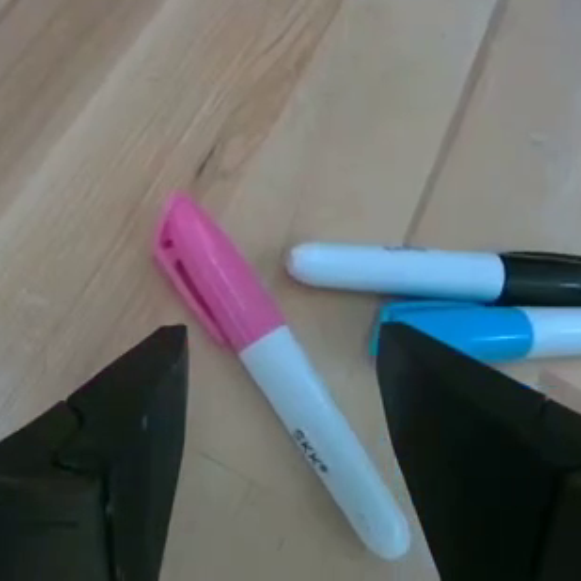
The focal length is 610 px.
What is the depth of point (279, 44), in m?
0.173
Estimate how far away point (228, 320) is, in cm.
13.1
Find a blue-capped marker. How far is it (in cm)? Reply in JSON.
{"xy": [499, 335], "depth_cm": 13.9}
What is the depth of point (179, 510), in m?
0.122
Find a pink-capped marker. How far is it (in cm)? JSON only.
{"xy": [202, 262], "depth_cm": 13.4}
